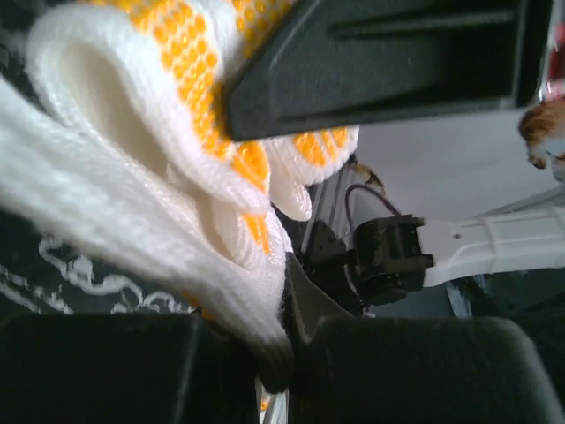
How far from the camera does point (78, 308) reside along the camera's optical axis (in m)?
0.254

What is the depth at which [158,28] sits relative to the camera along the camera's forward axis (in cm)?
7.5

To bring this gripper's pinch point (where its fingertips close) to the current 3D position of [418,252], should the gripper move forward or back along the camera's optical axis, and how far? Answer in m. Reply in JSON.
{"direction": "forward", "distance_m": 0.208}

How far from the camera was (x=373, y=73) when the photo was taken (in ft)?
0.325

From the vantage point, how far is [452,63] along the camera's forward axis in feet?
0.329

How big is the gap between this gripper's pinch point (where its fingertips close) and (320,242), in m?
0.354

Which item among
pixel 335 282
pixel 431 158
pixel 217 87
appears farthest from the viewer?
pixel 431 158

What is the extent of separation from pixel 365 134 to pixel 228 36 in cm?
58.6

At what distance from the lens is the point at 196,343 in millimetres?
36

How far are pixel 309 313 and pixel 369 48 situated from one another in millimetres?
74

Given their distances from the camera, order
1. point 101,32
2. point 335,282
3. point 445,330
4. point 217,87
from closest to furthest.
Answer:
point 445,330 < point 101,32 < point 217,87 < point 335,282

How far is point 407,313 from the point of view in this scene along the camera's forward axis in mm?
612

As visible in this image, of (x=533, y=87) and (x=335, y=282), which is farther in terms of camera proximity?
(x=335, y=282)

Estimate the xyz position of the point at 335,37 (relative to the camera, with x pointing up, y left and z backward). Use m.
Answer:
(0.048, -0.016, -0.094)

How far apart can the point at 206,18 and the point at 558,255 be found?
1.265ft

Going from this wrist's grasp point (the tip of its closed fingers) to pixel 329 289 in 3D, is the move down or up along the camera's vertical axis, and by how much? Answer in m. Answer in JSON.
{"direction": "down", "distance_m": 0.071}

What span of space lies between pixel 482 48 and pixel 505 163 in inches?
23.79

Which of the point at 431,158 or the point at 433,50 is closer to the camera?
the point at 433,50

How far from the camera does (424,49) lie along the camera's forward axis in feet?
0.326

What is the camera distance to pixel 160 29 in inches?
2.96

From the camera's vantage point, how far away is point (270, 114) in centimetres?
9.3

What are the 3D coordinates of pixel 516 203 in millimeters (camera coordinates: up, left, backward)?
(21, -445, -632)

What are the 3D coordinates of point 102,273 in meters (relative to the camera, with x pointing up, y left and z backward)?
(-0.047, 0.139, -0.276)

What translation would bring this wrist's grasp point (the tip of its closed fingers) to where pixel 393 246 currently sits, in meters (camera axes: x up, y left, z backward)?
(-0.015, -0.126, -0.218)

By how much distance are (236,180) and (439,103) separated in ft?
0.207

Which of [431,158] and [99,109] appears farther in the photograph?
[431,158]
